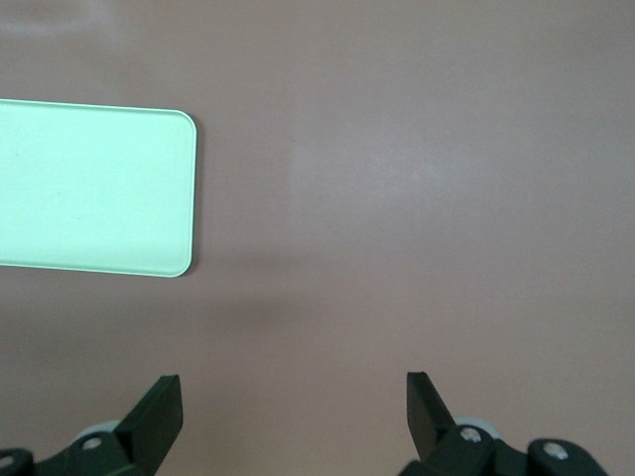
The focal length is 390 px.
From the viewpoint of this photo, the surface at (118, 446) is 4 inches away.
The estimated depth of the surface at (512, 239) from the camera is 24 inches.
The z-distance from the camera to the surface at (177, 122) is 24 inches.
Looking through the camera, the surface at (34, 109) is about 24 inches away.
